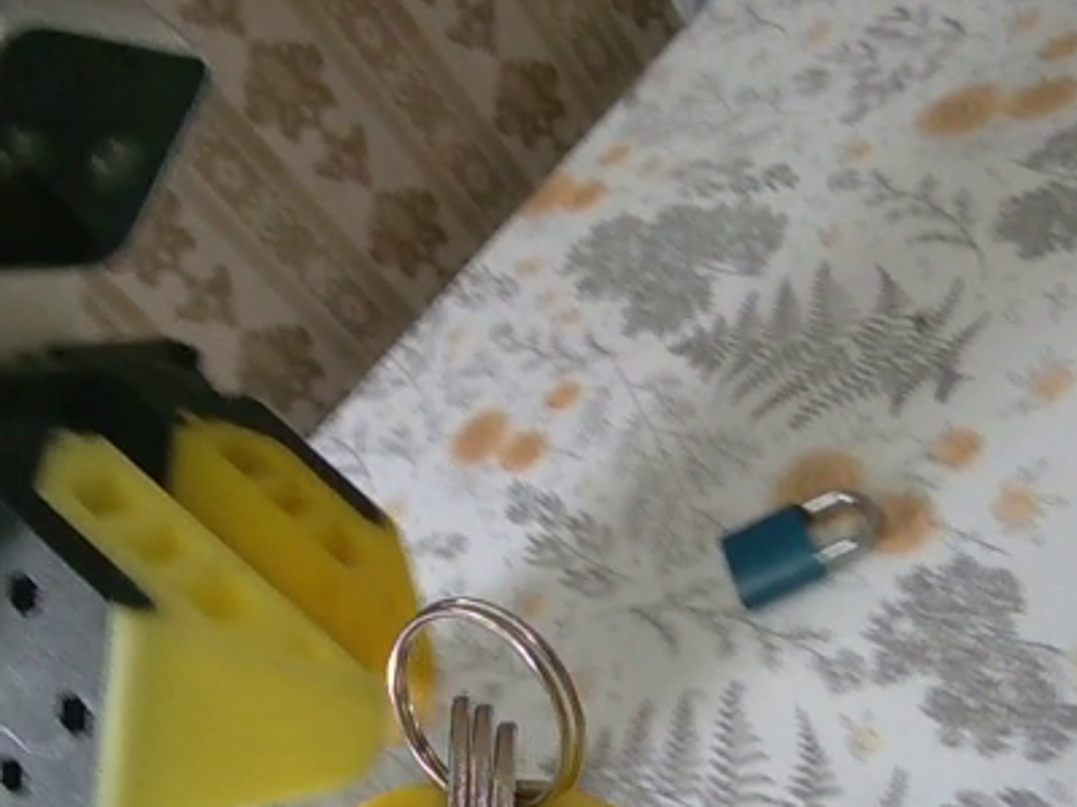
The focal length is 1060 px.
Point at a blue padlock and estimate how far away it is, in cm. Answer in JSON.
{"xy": [784, 560], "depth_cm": 41.4}
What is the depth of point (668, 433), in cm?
51.8
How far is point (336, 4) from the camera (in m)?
0.724
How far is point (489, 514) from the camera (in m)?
0.558
